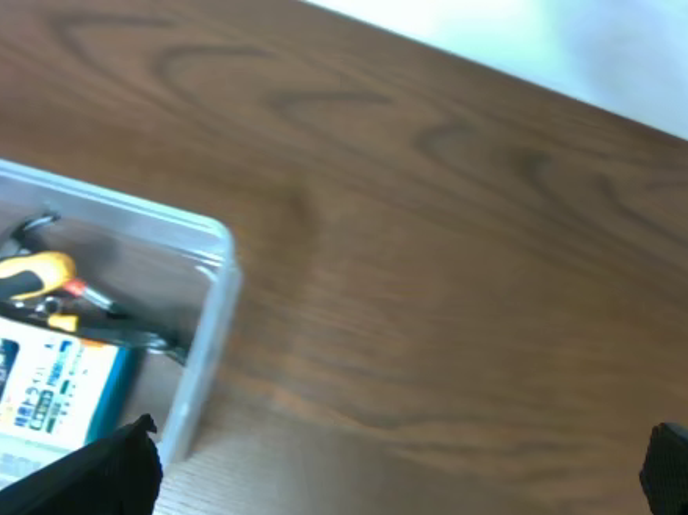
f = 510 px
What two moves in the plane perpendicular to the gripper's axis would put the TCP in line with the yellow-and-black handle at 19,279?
Go 267 mm left and 76 mm down.
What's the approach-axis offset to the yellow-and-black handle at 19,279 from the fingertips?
It's 249 mm.
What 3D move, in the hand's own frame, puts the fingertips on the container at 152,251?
Move 201 mm left, 79 mm down and 312 mm forward.
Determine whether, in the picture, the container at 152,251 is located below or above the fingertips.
The container at 152,251 appears above the fingertips in the picture.
